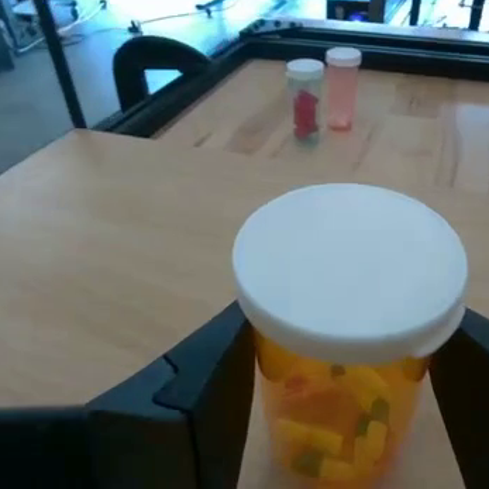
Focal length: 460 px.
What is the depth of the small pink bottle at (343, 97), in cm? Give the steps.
Actual size ~ 6.4 cm
Edge pixels: (343, 48), (343, 130)
Size in pixels = 130 - 48 = 82 px
Depth = focal length * actual size / size in pixels = 460 * 6.4 / 82 = 35.9 cm
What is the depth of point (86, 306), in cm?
16.7
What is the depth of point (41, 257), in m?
0.187
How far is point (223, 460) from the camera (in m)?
0.076
